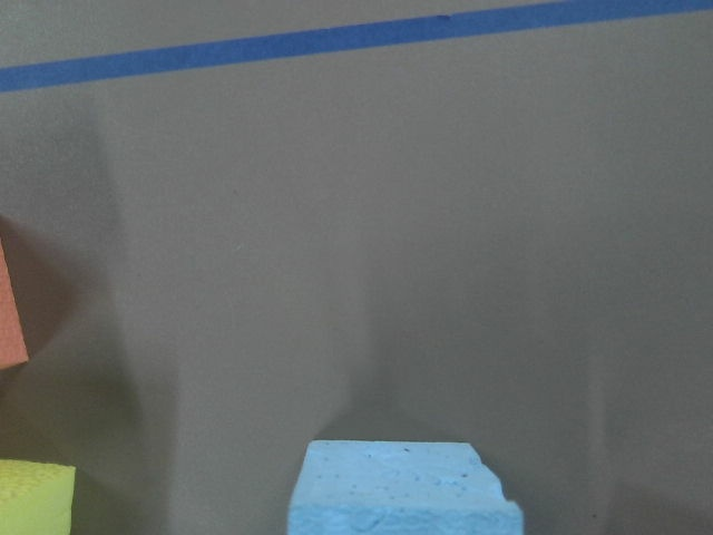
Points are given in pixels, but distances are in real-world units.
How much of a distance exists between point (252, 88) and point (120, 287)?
0.305 ft

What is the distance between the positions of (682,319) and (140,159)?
8.55 inches

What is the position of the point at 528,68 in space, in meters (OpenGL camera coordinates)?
(0.068, 0.079, -0.203)

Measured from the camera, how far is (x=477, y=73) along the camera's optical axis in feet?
0.667

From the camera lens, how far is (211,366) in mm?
197

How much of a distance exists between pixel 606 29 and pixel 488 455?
6.77 inches

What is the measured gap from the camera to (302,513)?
0.129 metres

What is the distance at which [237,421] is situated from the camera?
0.639 ft

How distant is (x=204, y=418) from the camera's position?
0.640ft

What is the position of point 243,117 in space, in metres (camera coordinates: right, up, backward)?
(-0.045, 0.060, -0.204)

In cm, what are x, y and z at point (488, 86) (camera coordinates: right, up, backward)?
(5.2, 7.2, -20.3)

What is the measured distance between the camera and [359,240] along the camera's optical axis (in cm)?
19.9

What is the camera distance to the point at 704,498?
0.190 metres

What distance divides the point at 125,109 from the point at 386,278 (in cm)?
12.3

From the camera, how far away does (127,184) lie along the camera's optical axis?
20.2cm

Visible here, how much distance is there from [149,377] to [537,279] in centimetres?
15.2

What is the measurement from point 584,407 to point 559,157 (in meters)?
0.095

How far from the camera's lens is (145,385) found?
0.196m
